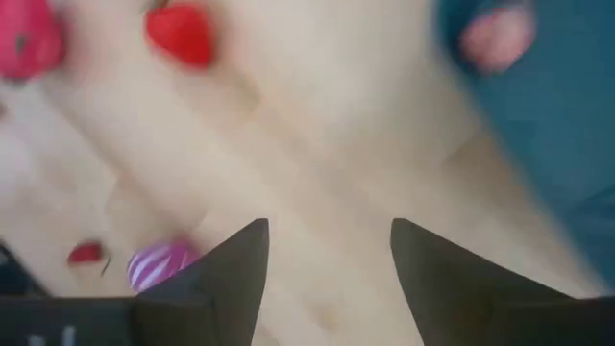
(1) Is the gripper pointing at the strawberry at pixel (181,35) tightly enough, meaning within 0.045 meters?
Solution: no
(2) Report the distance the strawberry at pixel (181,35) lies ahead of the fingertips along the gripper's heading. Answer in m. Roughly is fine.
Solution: About 0.10 meters along the axis.
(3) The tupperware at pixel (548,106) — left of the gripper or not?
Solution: no
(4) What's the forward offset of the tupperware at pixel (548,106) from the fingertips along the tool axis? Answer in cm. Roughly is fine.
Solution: Roughly 5 centimeters ahead of the tips.
